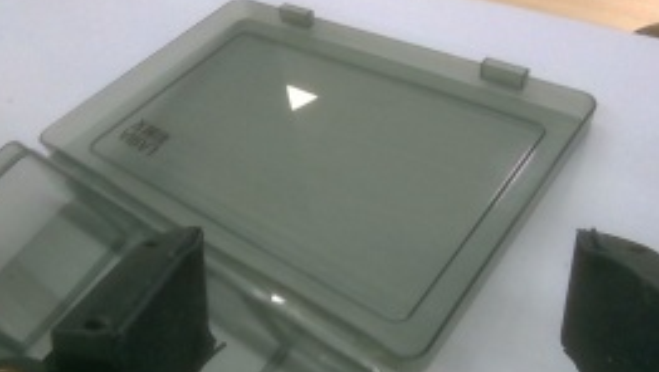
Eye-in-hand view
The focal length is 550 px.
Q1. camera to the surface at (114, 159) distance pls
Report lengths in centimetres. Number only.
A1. 27.4

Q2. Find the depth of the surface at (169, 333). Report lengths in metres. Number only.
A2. 0.079

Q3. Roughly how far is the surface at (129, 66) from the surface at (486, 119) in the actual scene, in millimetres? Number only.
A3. 204

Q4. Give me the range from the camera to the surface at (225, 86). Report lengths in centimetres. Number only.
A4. 28.4

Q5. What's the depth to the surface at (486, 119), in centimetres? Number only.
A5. 23.2

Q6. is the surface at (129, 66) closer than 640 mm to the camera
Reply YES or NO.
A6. YES

